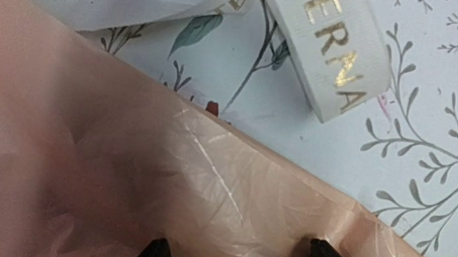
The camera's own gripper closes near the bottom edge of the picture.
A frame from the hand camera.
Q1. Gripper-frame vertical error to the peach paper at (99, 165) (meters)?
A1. up: 0.036

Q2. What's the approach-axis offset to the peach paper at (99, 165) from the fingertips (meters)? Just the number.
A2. 0.005

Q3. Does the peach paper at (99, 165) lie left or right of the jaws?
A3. left

